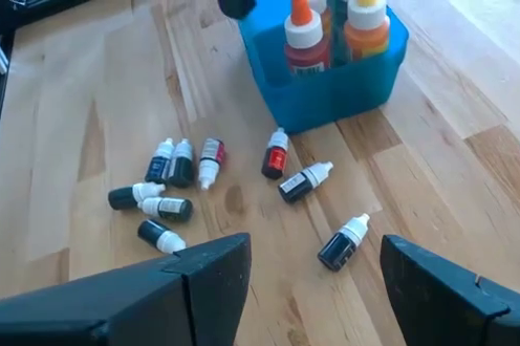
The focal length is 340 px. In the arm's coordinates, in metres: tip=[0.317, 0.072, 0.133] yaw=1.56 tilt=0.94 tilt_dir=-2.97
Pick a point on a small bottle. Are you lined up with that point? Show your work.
Small bottle: at (306, 179)
Going straight down, the gripper lands at: (357, 326)
Gap right in the image ≈ -0.027 m
Gap up in the image ≈ 0.108 m
Image right, in the arm's axes = (cos(yaw), sin(yaw)) = (cos(1.56), sin(1.56)) = (0.011, 1.000)
Image up, in the arm's axes = (-sin(yaw), cos(yaw)) = (-1.000, 0.011)
Move = gap right * image right + gap up * image up = -0.027 * (0.011, 1.000) + 0.108 * (-1.000, 0.011) = (-0.108, -0.026) m
Target = tip + move = (0.317, 0.072) + (-0.108, -0.026) = (0.209, 0.046) m
Distance to move = sqrt((-0.108)^2 + (-0.026)^2) = 0.111 m
Lined up (within 0.02 m)? 0.111 >= 0.02, so no
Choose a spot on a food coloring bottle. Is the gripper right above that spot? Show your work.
Food coloring bottle: at (278, 143)
Going straight down, the gripper lands at: (357, 326)
Gap right in the image ≈ -0.051 m
Gap up in the image ≈ 0.148 m
Image right, in the arm's axes = (cos(yaw), sin(yaw)) = (cos(1.56), sin(1.56)) = (0.011, 1.000)
Image up, in the arm's axes = (-sin(yaw), cos(yaw)) = (-1.000, 0.011)
Move = gap right * image right + gap up * image up = -0.051 * (0.011, 1.000) + 0.148 * (-1.000, 0.011) = (-0.149, -0.049) m
Target = tip + move = (0.317, 0.072) + (-0.149, -0.049) = (0.168, 0.023) m
Distance to move = sqrt((-0.149)^2 + (-0.049)^2) = 0.157 m
Lined up (within 0.02 m)? 0.157 >= 0.02, so no
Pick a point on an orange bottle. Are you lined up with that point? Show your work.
Orange bottle: at (367, 25)
Going straight down, the gripper lands at: (357, 326)
Gap right in the image ≈ 0.034 m
Gap up in the image ≈ 0.193 m
Image right, in the arm's axes = (cos(yaw), sin(yaw)) = (cos(1.56), sin(1.56)) = (0.011, 1.000)
Image up, in the arm's axes = (-sin(yaw), cos(yaw)) = (-1.000, 0.011)
Move = gap right * image right + gap up * image up = 0.034 * (0.011, 1.000) + 0.193 * (-1.000, 0.011) = (-0.193, 0.036) m
Target = tip + move = (0.317, 0.072) + (-0.193, 0.036) = (0.124, 0.108) m
Distance to move = sqrt((-0.193)^2 + 0.036^2) = 0.196 m
Lined up (within 0.02 m)? 0.196 >= 0.02, so no
